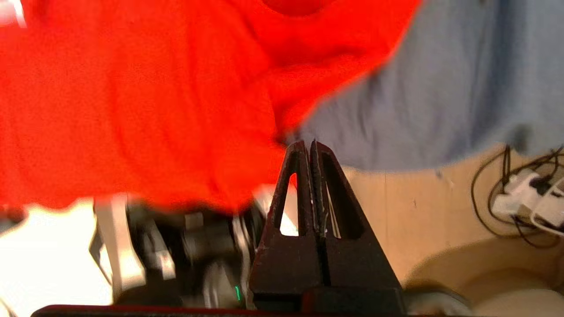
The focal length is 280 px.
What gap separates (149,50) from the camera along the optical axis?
0.161 m

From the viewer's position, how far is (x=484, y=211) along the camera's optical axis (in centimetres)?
96.0

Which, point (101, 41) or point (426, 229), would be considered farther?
point (426, 229)

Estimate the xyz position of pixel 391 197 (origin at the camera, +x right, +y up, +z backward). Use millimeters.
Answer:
(361, -130, -952)

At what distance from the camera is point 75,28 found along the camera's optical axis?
15.7cm

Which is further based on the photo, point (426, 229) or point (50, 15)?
point (426, 229)

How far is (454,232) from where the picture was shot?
1.001 meters

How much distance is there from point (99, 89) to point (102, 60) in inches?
0.77

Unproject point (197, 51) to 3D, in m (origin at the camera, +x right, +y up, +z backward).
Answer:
(-0.050, 0.062, -0.163)

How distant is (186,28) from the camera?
0.158m

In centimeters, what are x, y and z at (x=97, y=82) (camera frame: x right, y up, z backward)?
(-11.3, 4.6, -17.1)

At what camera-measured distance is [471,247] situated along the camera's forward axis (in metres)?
1.020

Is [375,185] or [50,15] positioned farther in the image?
[375,185]

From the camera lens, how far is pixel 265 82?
167 mm

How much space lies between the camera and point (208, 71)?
16.8 centimetres

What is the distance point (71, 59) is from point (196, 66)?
0.242 ft

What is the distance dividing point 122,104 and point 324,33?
132 millimetres

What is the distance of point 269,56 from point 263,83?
16 mm

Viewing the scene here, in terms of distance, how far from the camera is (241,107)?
0.584 feet

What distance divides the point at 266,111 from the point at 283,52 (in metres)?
0.036
